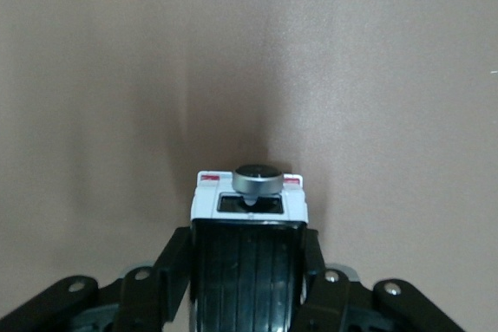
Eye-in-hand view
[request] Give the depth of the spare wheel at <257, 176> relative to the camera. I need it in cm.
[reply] 13.8
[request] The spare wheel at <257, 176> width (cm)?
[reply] 2.0
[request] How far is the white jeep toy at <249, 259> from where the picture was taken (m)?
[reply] 0.126
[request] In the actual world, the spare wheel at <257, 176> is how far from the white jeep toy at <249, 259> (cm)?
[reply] 3.2
